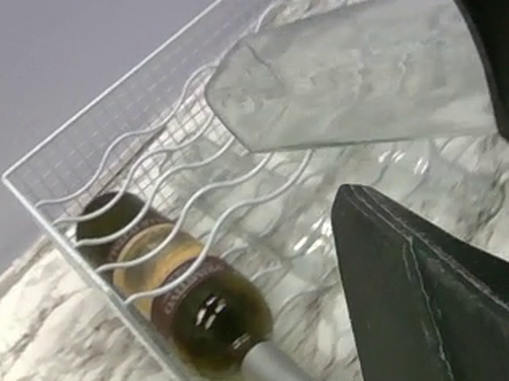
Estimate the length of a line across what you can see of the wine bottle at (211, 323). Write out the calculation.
Real size: about 6.8 cm
Edge pixels: (179, 356), (251, 284)
Size in the image = sqrt((251 - 179)^2 + (356 - 284)^2) = 102 px
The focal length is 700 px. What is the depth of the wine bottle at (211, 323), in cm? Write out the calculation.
Distance = focal length * real size / size in the image = 700 * 6.8 / 102 = 46.7 cm
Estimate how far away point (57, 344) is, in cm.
61.3
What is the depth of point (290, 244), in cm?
57.2
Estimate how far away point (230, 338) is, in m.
0.457
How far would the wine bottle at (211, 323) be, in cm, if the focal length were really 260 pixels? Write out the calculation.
Distance = focal length * real size / size in the image = 260 * 6.8 / 102 = 17.3 cm
